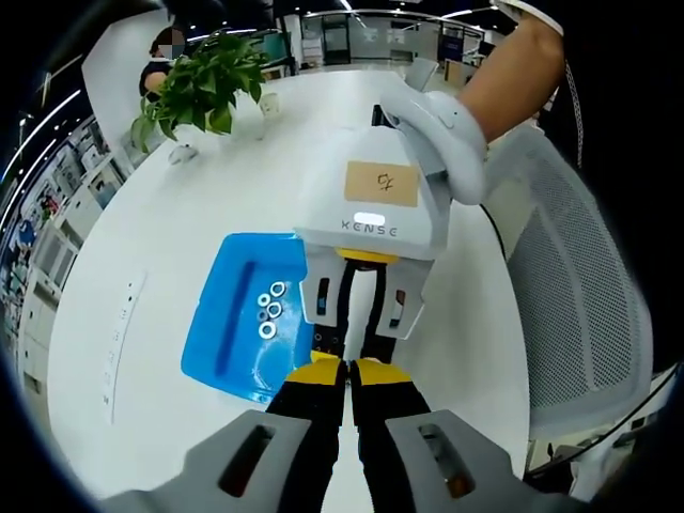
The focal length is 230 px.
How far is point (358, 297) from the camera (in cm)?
24.6
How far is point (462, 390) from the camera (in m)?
0.176
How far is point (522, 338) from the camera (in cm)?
19.6
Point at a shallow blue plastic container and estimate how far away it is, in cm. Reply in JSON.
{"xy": [227, 355], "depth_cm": 20.7}
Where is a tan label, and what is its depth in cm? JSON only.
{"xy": [390, 184], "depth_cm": 7.3}
